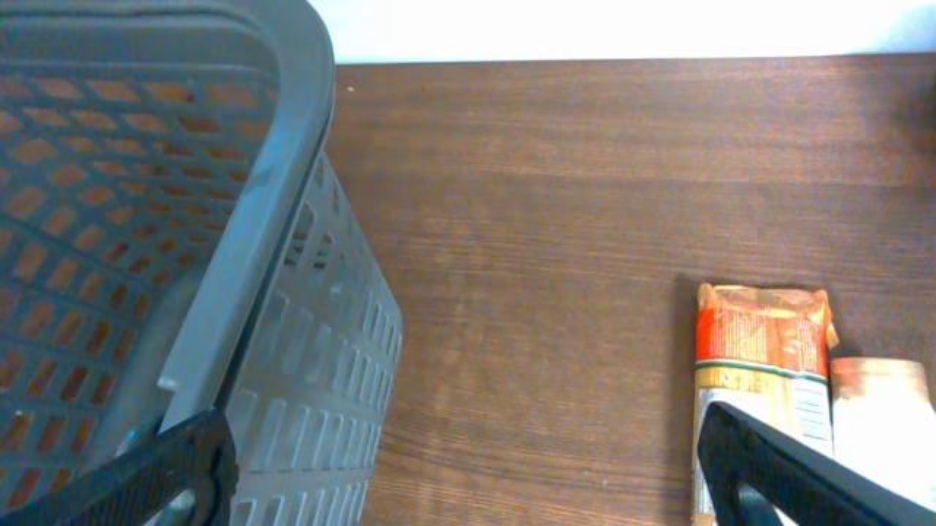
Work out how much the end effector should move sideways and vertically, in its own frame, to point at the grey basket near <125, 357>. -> left by 29.8 centimeters, down by 17.9 centimeters
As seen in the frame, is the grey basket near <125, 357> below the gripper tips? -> nope
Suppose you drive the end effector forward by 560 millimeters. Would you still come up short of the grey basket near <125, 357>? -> nope
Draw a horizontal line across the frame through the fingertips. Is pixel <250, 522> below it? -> yep
